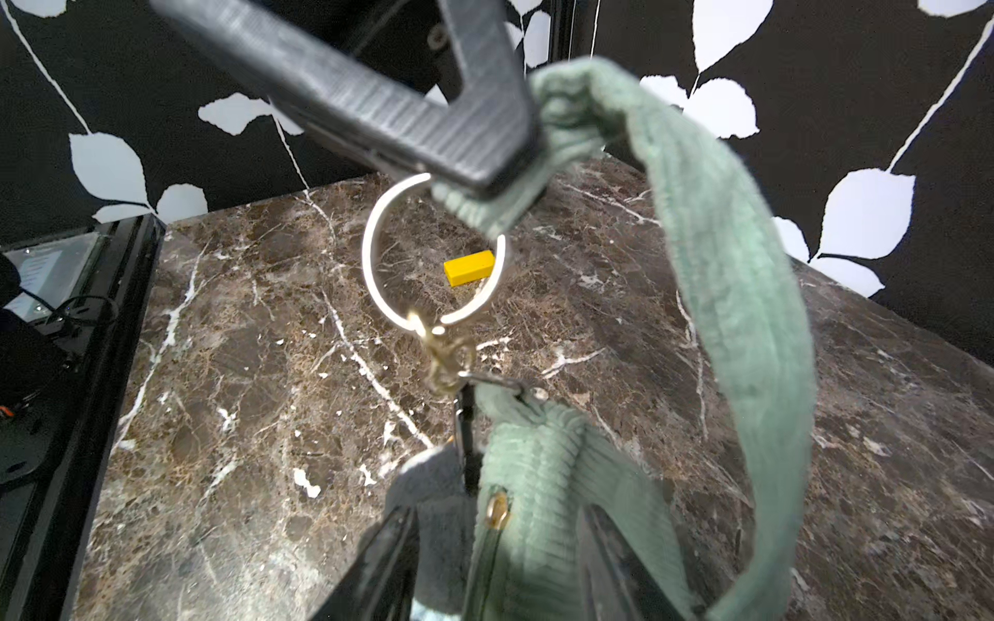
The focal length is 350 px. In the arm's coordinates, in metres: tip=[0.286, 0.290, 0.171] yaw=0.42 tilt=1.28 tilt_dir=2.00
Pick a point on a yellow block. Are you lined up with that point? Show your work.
Yellow block: at (467, 275)
Going straight down, the gripper lands: below the image
Offset right in the image ≈ -0.033 m
Offset up in the image ≈ 0.287 m
Image right, in the arm's axes = (cos(yaw), sin(yaw)) = (cos(0.42), sin(0.42)) = (0.913, 0.408)
Image up, in the arm's axes = (-sin(yaw), cos(yaw)) = (-0.408, 0.913)
Move = offset right * image right + offset up * image up = -0.033 * (0.913, 0.408) + 0.287 * (-0.408, 0.913) = (-0.147, 0.249) m
New position = tip + move = (0.286, 0.290) + (-0.147, 0.249) = (0.139, 0.539) m
Length of the move = sqrt((-0.147)^2 + 0.249^2) = 0.289 m
Lined up (within 0.02 m)? 0.289 >= 0.02, so no
